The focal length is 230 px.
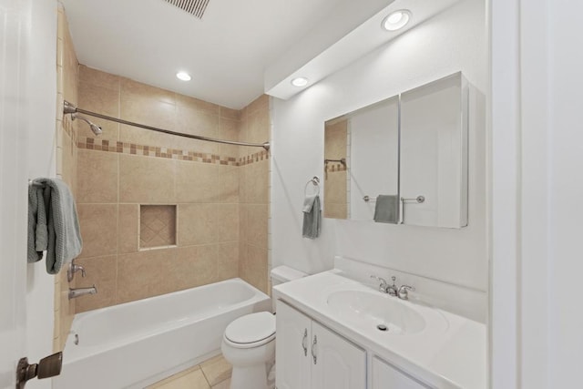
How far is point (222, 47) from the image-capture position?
5.63 feet

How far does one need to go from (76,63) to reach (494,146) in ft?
9.00

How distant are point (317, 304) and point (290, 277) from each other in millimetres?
786

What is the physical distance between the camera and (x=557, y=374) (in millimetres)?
375

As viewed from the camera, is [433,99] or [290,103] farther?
[290,103]

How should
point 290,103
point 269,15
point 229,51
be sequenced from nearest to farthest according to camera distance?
point 269,15
point 229,51
point 290,103

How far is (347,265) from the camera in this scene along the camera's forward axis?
5.05ft

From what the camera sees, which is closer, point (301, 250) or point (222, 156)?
point (301, 250)

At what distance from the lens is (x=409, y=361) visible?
2.41 ft

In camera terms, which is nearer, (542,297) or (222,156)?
(542,297)

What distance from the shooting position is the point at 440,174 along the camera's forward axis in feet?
3.65

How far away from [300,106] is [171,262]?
201 centimetres

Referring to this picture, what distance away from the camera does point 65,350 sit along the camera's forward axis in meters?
1.48

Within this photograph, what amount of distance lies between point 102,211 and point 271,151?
160 cm

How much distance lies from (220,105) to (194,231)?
4.90ft

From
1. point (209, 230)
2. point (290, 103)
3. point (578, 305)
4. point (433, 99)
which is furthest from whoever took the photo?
point (209, 230)

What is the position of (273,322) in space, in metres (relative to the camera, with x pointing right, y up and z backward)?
(-0.13, -0.97, -1.74)

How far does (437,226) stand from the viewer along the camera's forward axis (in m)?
1.10

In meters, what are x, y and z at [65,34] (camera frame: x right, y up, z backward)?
(-1.44, 1.02, -1.46)

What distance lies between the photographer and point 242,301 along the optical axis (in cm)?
237

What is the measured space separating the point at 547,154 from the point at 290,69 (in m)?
1.63

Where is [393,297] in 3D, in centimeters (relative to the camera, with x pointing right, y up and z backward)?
(54, -54, -122)

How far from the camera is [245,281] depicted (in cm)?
270
